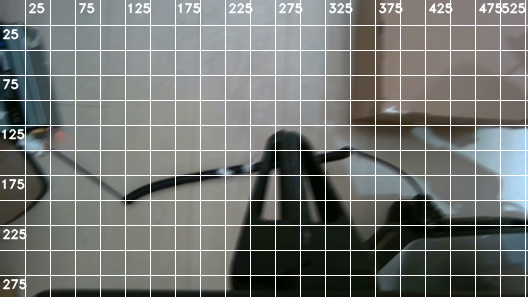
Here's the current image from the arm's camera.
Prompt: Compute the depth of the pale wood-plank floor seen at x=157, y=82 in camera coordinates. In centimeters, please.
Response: The pale wood-plank floor seen at x=157, y=82 sits about 60.4 cm away.

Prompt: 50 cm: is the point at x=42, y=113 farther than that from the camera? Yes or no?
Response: yes

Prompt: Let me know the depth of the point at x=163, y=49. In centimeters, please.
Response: Around 59.5 cm.

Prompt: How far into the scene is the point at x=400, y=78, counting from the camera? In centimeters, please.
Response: It's 48.2 cm away.

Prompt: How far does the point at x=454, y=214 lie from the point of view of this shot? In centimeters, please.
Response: Its depth is about 65.6 cm.

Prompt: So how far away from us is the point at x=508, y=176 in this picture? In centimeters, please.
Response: Close to 65.1 cm.

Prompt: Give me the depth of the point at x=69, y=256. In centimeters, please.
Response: The camera is 66.3 cm from the point at x=69, y=256.

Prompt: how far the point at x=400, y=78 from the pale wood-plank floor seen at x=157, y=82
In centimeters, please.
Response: About 50.7 cm apart.

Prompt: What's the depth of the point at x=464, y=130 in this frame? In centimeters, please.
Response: It's about 64.4 cm away.

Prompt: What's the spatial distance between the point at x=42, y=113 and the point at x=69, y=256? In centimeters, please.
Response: Straight line: 35.6 cm.

